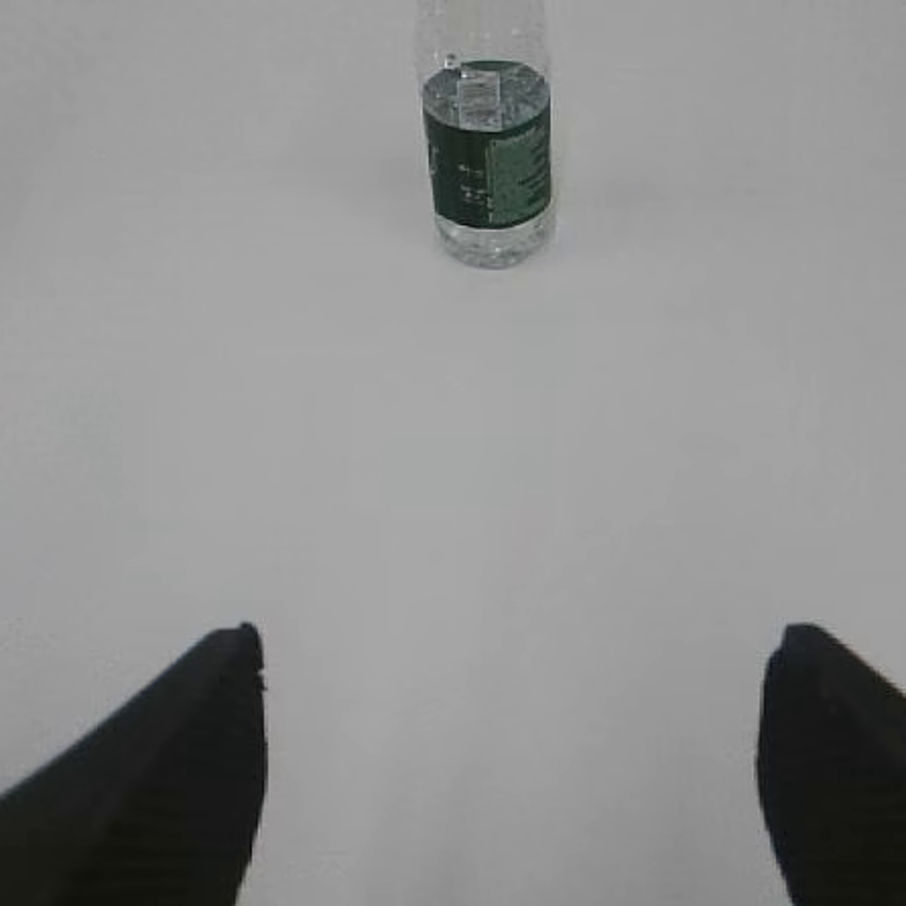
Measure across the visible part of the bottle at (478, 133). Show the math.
Actual size ≈ 5.6 cm
Endpoints: (427, 135), (549, 131)
Apparent size = √((549 - 427)² + (135 - 131)²) = 122 px
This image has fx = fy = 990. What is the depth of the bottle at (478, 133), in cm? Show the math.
Depth = focal length · actual size / apparent size = 990 · 5.6 / 122 = 45.4 cm
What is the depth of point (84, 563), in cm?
39.6
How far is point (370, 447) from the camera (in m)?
0.430
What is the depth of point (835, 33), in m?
0.630
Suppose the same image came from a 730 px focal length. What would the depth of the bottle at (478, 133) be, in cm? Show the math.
Depth = focal length · actual size / apparent size = 730 · 5.6 / 122 = 33.5 cm
